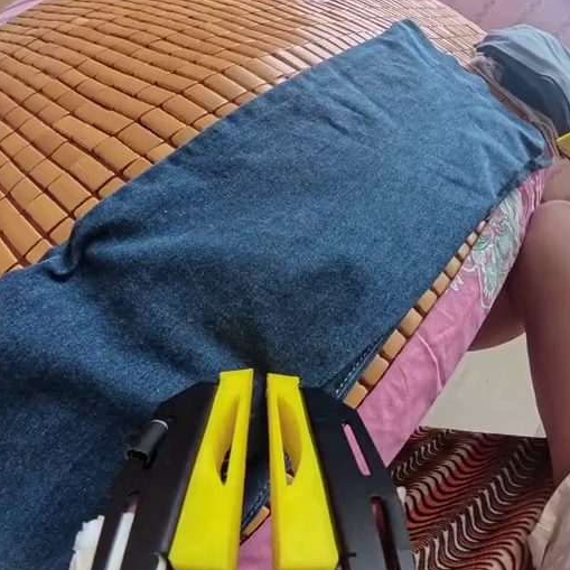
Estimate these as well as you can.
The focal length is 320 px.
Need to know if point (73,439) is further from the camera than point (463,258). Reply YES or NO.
NO
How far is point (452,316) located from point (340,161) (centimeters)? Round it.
16
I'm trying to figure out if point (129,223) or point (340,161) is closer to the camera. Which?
point (129,223)
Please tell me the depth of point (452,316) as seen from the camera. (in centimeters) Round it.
26
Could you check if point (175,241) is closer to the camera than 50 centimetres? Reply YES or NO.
YES
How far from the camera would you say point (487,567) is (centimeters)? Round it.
19
